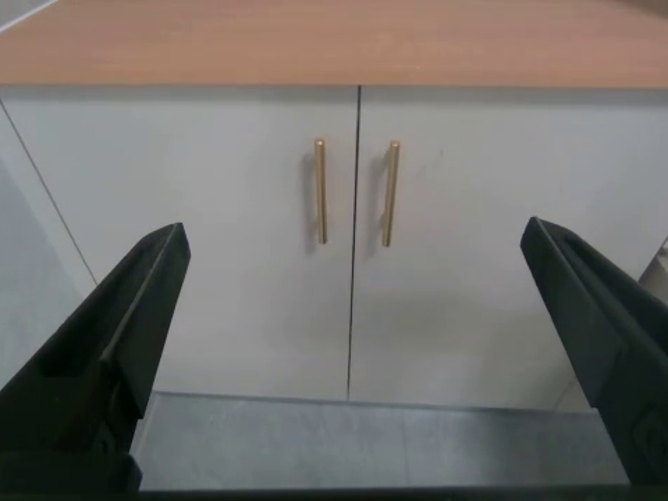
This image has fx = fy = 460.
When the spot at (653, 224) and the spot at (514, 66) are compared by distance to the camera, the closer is the spot at (514, 66).
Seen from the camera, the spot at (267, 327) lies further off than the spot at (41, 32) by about 19 centimetres.
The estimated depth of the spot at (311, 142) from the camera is 50 centimetres.
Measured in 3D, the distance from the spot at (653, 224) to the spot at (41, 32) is 79 centimetres.
